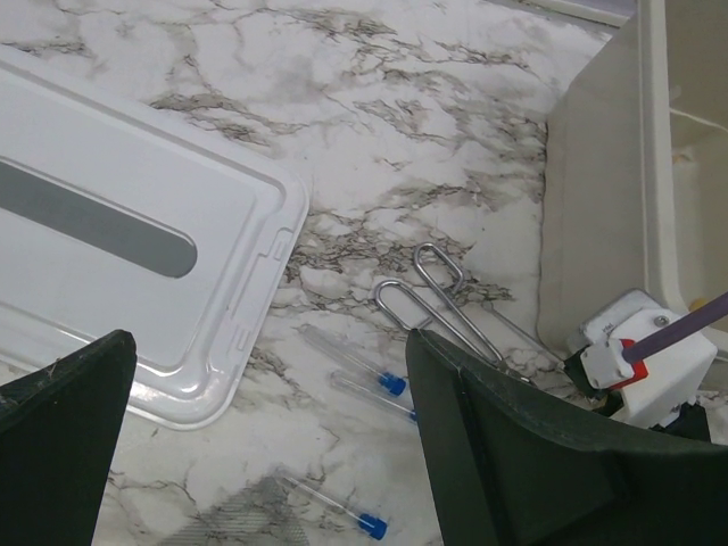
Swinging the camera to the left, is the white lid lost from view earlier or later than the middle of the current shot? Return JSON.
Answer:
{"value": "later"}
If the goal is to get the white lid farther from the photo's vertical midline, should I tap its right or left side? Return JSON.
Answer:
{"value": "right"}
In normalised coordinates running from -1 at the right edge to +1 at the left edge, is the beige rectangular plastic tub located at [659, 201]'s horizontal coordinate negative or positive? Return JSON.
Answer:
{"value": "negative"}
